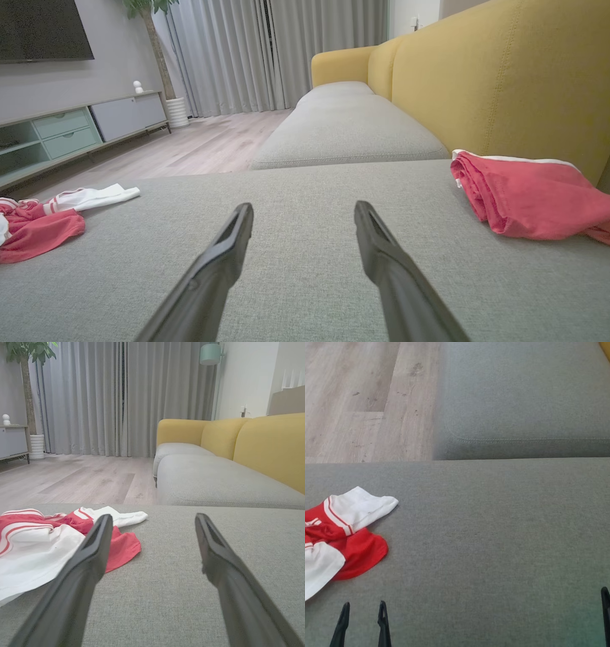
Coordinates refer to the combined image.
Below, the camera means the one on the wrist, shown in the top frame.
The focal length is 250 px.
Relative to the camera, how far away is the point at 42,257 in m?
0.297

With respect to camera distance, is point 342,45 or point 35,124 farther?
point 342,45

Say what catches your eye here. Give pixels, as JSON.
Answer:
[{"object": "garment", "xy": [31, 220]}]

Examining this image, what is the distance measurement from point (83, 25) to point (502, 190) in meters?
3.434

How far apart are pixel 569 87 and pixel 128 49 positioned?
3707mm

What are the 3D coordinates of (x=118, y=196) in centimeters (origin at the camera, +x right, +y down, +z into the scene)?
(-32.2, 4.4, 41.8)

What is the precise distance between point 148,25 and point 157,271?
3.643 meters

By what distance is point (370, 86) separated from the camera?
2.299 metres

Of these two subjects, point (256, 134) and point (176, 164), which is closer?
point (176, 164)

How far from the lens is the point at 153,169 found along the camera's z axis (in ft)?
6.036

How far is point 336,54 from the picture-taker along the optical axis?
108.06 inches

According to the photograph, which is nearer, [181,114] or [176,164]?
[176,164]

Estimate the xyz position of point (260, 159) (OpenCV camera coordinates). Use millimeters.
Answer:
(-127, -32, 712)

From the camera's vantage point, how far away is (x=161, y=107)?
9.399 feet

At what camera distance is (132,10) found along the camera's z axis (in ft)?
9.584

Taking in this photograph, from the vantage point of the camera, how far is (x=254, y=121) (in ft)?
10.248

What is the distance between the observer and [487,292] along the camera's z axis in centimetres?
19.8

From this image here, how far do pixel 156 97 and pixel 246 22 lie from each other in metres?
1.609
